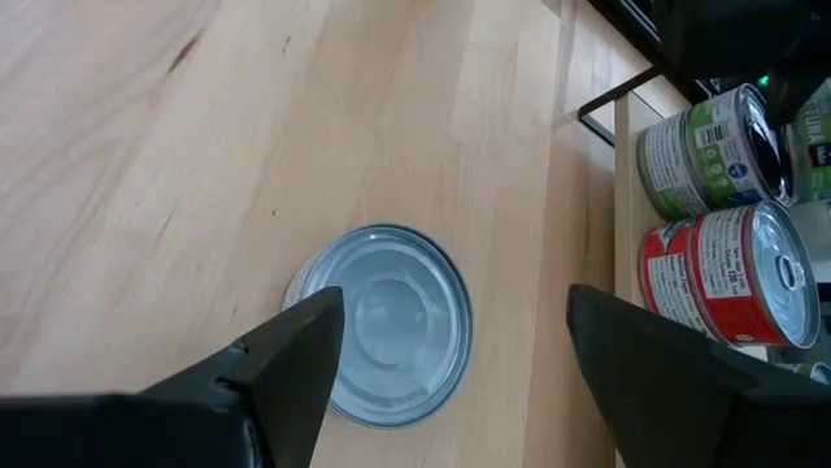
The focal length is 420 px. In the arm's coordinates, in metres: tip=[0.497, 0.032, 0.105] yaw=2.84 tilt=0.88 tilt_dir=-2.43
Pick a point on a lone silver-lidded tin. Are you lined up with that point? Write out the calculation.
Lone silver-lidded tin: pixel (383, 325)
Going straight down, the gripper lands at: (314, 339)
Gap right in the picture ≈ 0.019 m
Gap up in the picture ≈ 0.004 m
Picture right, in the arm's axes = (cos(yaw), sin(yaw)) = (cos(2.84), sin(2.84)) = (-0.955, 0.297)
Picture up, in the arm's axes = (-sin(yaw), cos(yaw)) = (-0.297, -0.955)
Move = gap right × picture right + gap up × picture up = 0.019 × (-0.955, 0.297) + 0.004 × (-0.297, -0.955) = (-0.019, 0.002) m
New position = tip + move = (0.497, 0.032) + (-0.019, 0.002) = (0.478, 0.034) m
Length of the move = √((-0.019)² + 0.002²) = 0.019 m
Lined up (within 0.02 m)? 0.019 < 0.02, so yes
